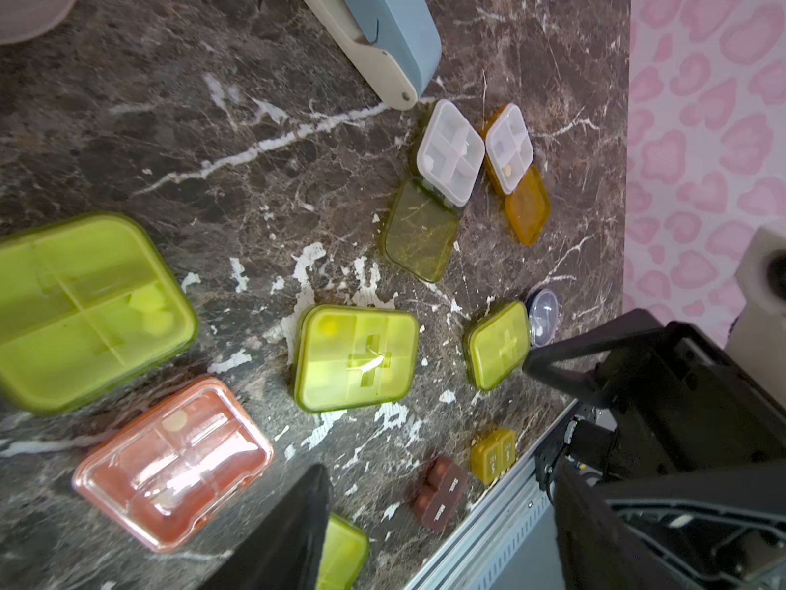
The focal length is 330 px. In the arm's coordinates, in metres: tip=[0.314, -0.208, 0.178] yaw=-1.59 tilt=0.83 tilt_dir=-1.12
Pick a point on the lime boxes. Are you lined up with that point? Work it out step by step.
Lime boxes: at (356, 358)
Spot straight below the gripper: (260, 351)
Offset right in the image ≈ 0.056 m
Offset up in the image ≈ -0.012 m
Image right, in the arm's axes = (cos(yaw), sin(yaw)) = (cos(-1.59), sin(-1.59)) = (-0.019, -1.000)
Image up, in the arm's axes = (-sin(yaw), cos(yaw)) = (1.000, -0.019)
Move = offset right × image right + offset up × image up = 0.056 × (-0.019, -1.000) + (-0.012) × (1.000, -0.019) = (-0.013, -0.056) m
Goal = tip + move = (0.314, -0.208) + (-0.013, -0.056) = (0.301, -0.264) m
Length of the move = √((-0.013)² + (-0.056)²) = 0.057 m
Lined up (within 0.02 m)? 0.057 ≥ 0.02, so no
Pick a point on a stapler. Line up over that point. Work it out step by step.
Stapler: at (383, 45)
Spot straight below the gripper: (260, 351)
Offset right in the image ≈ 0.074 m
Offset up in the image ≈ 0.184 m
Image right, in the arm's axes = (cos(yaw), sin(yaw)) = (cos(-1.59), sin(-1.59)) = (-0.019, -1.000)
Image up, in the arm's axes = (-sin(yaw), cos(yaw)) = (1.000, -0.019)
Move = offset right × image right + offset up × image up = 0.074 × (-0.019, -1.000) + 0.184 × (1.000, -0.019) = (0.183, -0.077) m
Goal = tip + move = (0.314, -0.208) + (0.183, -0.077) = (0.497, -0.285) m
Length of the move = √(0.183² + (-0.077)²) = 0.199 m
Already lined up (within 0.02 m)? 0.199 ≥ 0.02, so no
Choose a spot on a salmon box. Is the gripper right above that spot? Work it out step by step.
Salmon box: at (174, 462)
Spot straight below the gripper: (260, 351)
Offset right in the image ≈ -0.049 m
Offset up in the image ≈ -0.043 m
Image right, in the arm's axes = (cos(yaw), sin(yaw)) = (cos(-1.59), sin(-1.59)) = (-0.019, -1.000)
Image up, in the arm's axes = (-sin(yaw), cos(yaw)) = (1.000, -0.019)
Move = offset right × image right + offset up × image up = -0.049 × (-0.019, -1.000) + (-0.043) × (1.000, -0.019) = (-0.042, 0.050) m
Goal = tip + move = (0.314, -0.208) + (-0.042, 0.050) = (0.272, -0.158) m
Length of the move = √((-0.042)² + 0.050²) = 0.065 m
Lined up (within 0.02 m)? 0.065 ≥ 0.02, so no
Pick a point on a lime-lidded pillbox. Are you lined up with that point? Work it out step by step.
Lime-lidded pillbox: at (450, 153)
Spot straight below the gripper: (260, 351)
Offset right in the image ≈ 0.152 m
Offset up in the image ≈ 0.138 m
Image right, in the arm's axes = (cos(yaw), sin(yaw)) = (cos(-1.59), sin(-1.59)) = (-0.019, -1.000)
Image up, in the arm's axes = (-sin(yaw), cos(yaw)) = (1.000, -0.019)
Move = offset right × image right + offset up × image up = 0.152 × (-0.019, -1.000) + 0.138 × (1.000, -0.019) = (0.135, -0.155) m
Goal = tip + move = (0.314, -0.208) + (0.135, -0.155) = (0.449, -0.363) m
Length of the move = √(0.135² + (-0.155)²) = 0.206 m
Lined up (within 0.02 m)? 0.206 ≥ 0.02, so no
